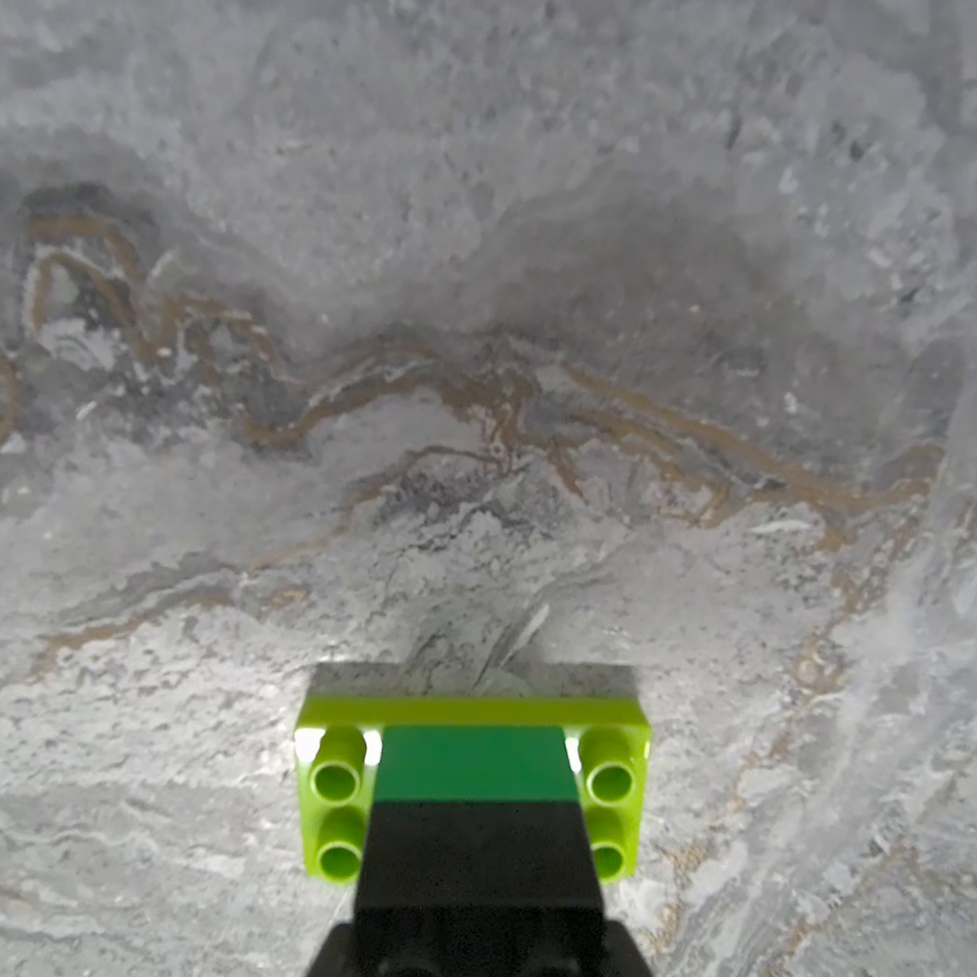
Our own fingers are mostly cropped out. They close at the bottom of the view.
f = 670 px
The distance separating the black brick at 479,856 from the fingertips is 16 mm.
Ignoring sideways offset, the green brick at 474,765 is ahead of the fingertips along the gripper's pointing direction by 23 mm.
Relative to where the gripper currently aims, the green brick at 474,765 lies 2 mm to the left and 14 mm up.
